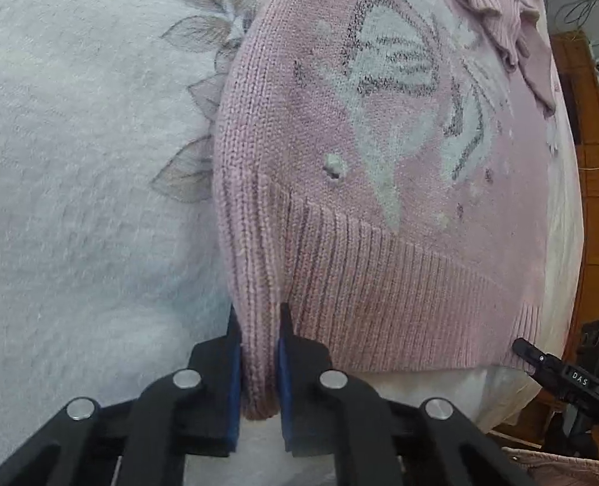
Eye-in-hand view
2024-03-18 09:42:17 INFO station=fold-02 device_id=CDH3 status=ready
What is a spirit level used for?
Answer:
It is used to check whether a surface is perfectly horizontal or vertical.
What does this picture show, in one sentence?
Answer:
Two black grippers are holding the ribbed hem of a pink knitted top laid out on a pale, leaf-patterned cloth.
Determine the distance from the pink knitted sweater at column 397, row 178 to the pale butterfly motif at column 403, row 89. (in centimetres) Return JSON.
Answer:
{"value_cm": 5.4}
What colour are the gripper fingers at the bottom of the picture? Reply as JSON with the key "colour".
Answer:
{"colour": "black"}
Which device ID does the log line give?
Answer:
CDH3
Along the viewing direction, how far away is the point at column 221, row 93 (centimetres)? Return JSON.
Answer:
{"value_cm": 11.4}
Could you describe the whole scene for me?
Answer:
A pink knitted garment with a pale butterfly design lies on a light-coloured cloth printed with grey leaves. A black two-fingered gripper in the foreground is pinching the edge of its ribbed hem, and another black gripper is at the hem on the right. Some brown wooden surfaces show along the right edge.
